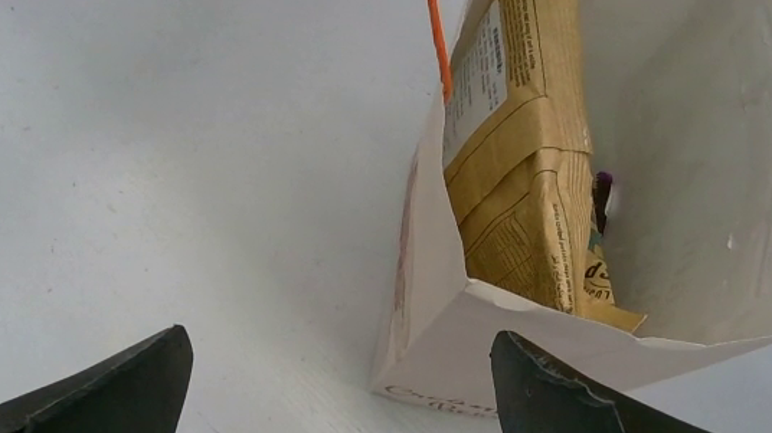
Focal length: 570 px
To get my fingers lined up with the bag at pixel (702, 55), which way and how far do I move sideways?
About 18.3 cm to the right.
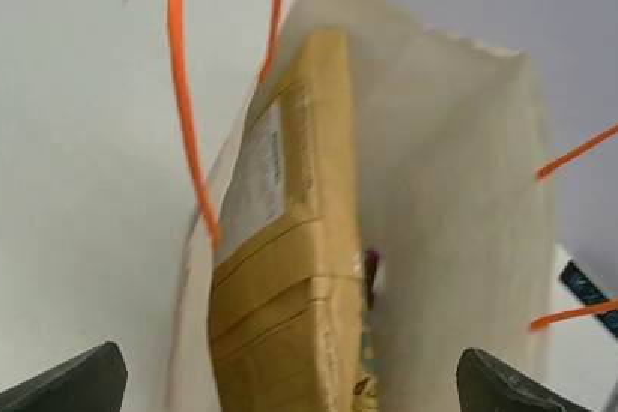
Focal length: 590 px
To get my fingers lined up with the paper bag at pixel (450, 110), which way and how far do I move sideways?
About 7.8 cm to the right.
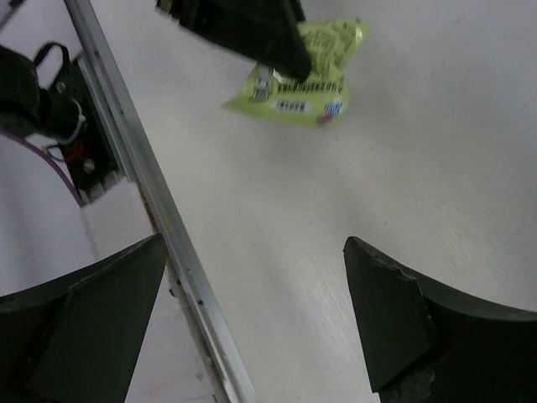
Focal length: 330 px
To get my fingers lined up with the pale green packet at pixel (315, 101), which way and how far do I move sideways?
About 3.4 cm to the right.
